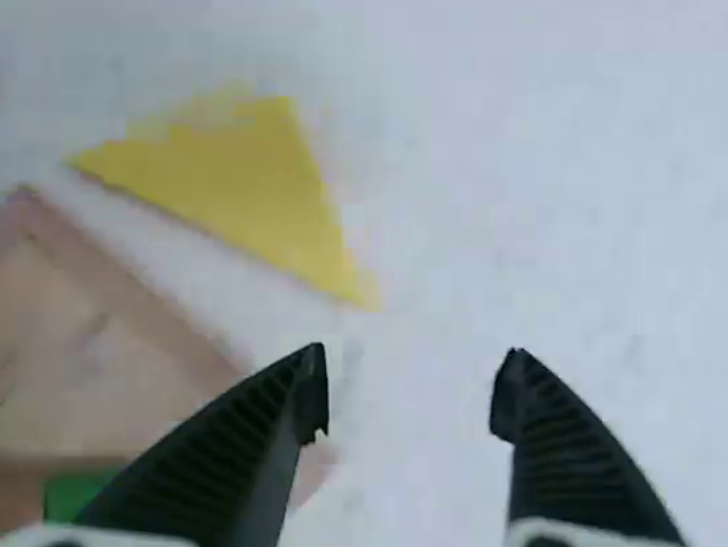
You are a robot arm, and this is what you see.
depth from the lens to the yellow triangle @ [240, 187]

The estimated depth of the yellow triangle @ [240, 187] from the camera is 17.7 cm.

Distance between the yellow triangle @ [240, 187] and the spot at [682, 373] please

The yellow triangle @ [240, 187] and the spot at [682, 373] sit about 16.1 cm from each other.

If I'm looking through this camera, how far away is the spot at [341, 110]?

The spot at [341, 110] has a depth from the camera of 19.0 cm.

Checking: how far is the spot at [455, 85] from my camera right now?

Looking through the camera, the spot at [455, 85] is about 19.5 cm away.

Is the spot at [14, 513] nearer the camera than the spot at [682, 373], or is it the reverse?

Weighing the spot at [14, 513] against the spot at [682, 373] for camera distance, the nearer is the spot at [14, 513].

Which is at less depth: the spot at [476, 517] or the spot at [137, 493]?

Comparing the spot at [476, 517] and the spot at [137, 493], the smaller distance from the camera belongs to the spot at [137, 493].

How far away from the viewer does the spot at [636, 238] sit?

The camera sees the spot at [636, 238] at a depth of 20.7 cm.

